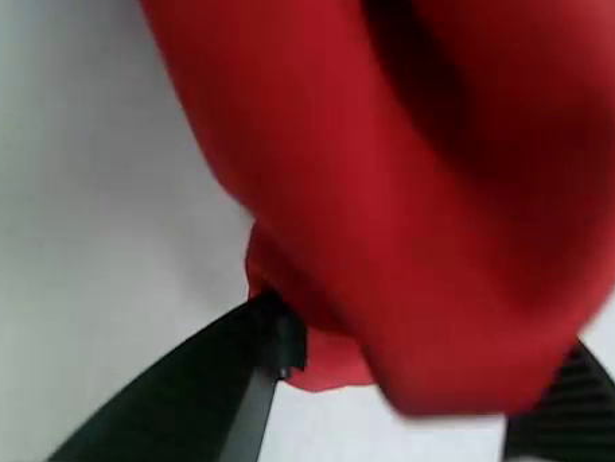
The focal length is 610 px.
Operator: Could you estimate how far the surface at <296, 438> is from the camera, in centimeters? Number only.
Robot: 19.2
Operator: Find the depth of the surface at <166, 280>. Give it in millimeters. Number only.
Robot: 181
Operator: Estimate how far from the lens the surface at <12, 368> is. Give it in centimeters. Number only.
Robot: 18.7
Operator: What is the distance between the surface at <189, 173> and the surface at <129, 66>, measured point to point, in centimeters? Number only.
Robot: 3.2
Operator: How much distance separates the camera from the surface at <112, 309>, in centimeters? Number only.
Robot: 18.3
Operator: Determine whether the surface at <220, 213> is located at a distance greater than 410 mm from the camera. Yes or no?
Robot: no
